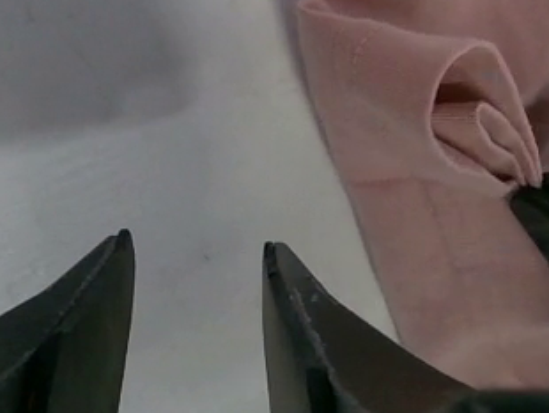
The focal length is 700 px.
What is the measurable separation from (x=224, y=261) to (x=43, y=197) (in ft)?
0.201

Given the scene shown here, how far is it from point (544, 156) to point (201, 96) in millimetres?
125

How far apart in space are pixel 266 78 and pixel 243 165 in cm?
2.7

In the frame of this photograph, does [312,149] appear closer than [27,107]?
No

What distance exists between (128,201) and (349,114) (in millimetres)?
64

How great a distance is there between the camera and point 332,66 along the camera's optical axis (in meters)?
0.165

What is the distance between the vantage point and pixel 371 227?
0.760 ft

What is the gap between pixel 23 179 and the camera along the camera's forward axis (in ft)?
0.562

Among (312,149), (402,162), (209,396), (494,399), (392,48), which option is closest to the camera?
(494,399)

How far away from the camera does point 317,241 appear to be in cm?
22.8

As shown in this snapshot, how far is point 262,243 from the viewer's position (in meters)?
0.218

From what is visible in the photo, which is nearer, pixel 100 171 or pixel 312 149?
pixel 100 171

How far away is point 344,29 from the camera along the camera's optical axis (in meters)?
0.159

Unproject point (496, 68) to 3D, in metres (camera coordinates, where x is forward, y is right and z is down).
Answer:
(0.144, 0.045, -0.028)

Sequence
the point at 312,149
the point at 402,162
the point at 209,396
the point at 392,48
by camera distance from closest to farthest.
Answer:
the point at 392,48
the point at 402,162
the point at 312,149
the point at 209,396

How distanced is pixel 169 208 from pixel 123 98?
0.123 feet

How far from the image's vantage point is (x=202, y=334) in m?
0.227

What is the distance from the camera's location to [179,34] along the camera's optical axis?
0.170m

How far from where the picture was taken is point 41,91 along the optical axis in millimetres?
162

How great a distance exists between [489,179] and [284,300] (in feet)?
0.244

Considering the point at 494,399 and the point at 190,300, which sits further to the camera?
the point at 190,300

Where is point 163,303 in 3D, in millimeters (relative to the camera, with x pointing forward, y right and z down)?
(213, -34, 30)

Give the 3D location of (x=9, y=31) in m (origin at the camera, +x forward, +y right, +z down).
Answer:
(0.151, -0.060, -0.040)
